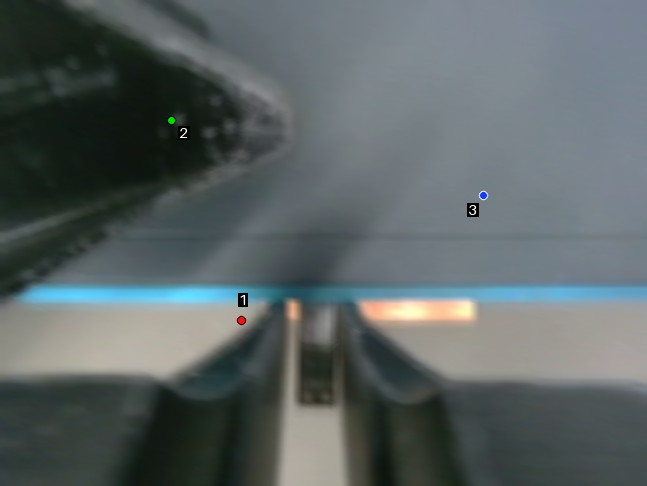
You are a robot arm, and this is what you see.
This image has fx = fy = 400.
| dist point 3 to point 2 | 101 millimetres. |
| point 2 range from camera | 67 millimetres. |
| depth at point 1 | 417 millimetres. |
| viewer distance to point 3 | 130 millimetres. |
